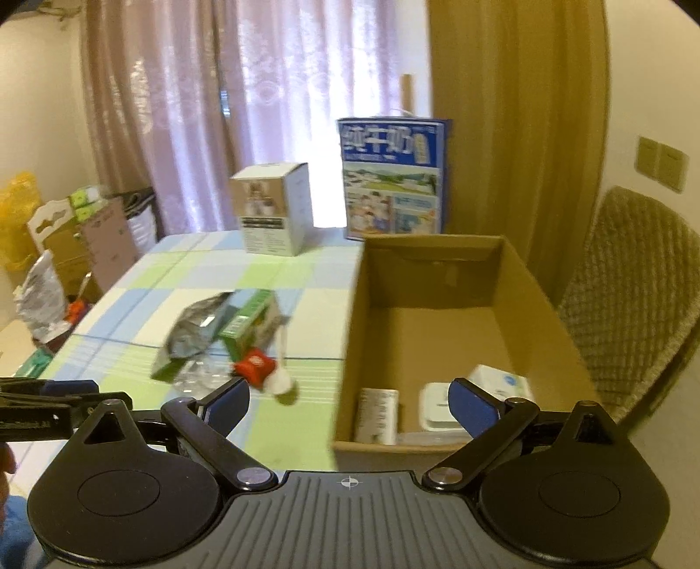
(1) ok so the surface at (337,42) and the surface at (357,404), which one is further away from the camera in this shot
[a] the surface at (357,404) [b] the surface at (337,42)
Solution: b
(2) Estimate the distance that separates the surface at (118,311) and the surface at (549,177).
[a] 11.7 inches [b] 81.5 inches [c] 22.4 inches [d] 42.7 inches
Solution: d
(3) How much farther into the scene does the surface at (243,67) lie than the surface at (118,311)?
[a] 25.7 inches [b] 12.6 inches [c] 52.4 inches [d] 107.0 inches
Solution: a
